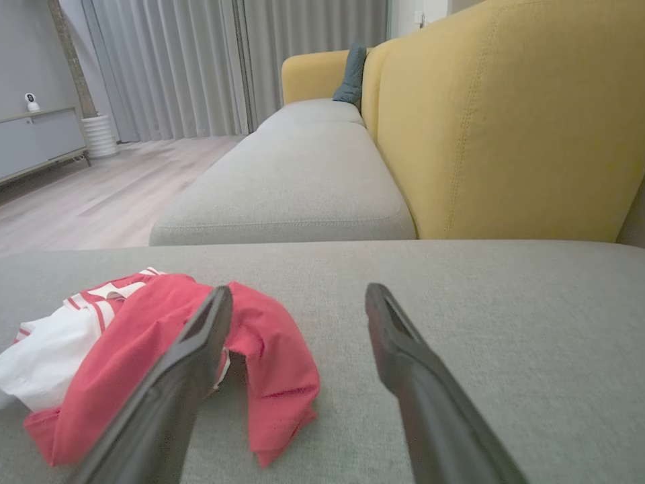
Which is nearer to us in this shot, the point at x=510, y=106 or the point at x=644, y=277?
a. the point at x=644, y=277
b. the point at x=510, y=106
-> a.
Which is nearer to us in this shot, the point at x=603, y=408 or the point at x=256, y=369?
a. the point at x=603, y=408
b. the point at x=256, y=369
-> b.
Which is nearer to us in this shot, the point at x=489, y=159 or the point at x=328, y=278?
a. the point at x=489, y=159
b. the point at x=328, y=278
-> b.
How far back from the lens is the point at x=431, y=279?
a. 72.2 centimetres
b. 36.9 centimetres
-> b.
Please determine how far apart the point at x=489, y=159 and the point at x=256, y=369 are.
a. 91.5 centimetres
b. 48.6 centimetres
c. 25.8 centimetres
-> b.
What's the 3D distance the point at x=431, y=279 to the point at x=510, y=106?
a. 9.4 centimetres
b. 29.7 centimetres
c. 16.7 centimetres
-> b.
